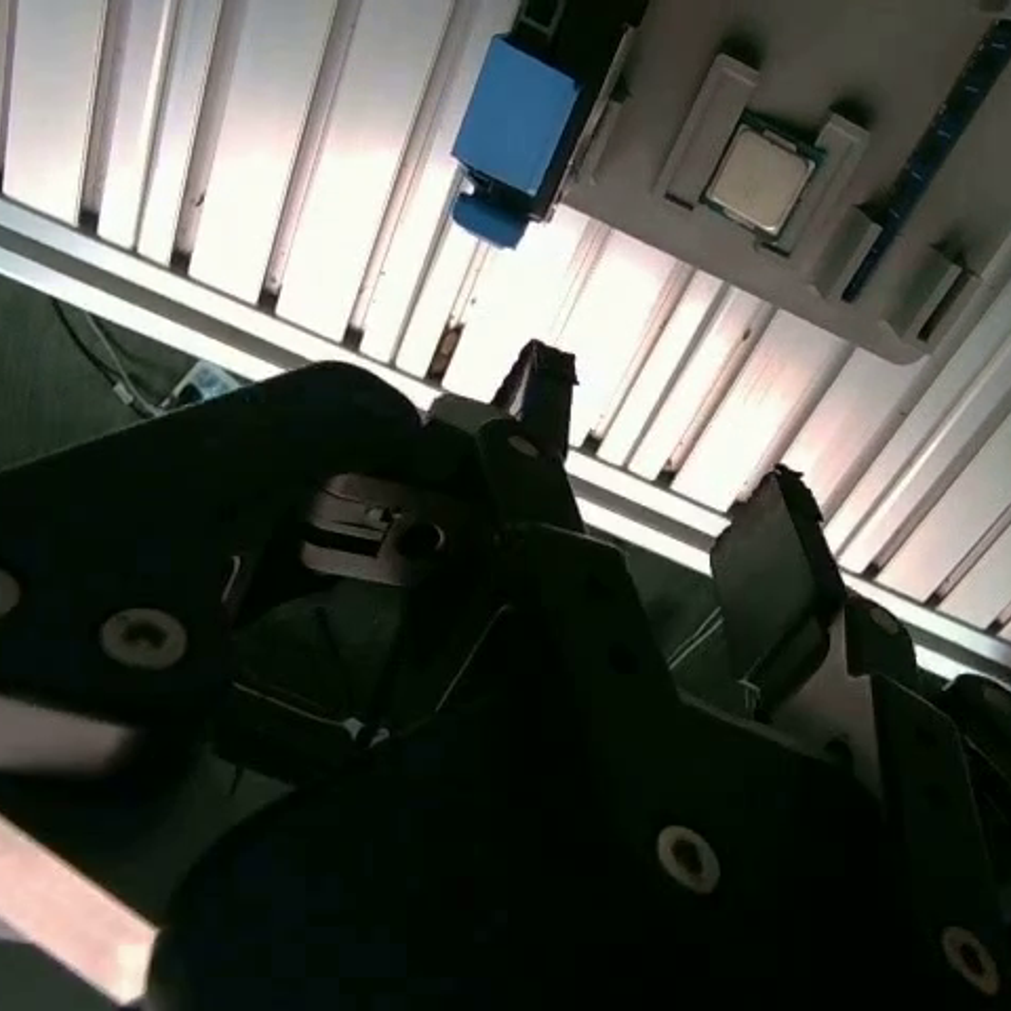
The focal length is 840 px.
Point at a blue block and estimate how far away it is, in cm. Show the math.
Location: (521, 100)
Endpoints: (489, 178), (537, 61)
Apparent size = √((537 − 489)² + (178 − 61)²) = 126 px
Actual size ≈ 2.6 cm
Depth = focal length × actual size / apparent size = 840 × 2.6 / 126 = 17.3 cm
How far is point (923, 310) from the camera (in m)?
0.328
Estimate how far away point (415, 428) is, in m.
0.104
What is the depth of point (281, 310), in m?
0.373
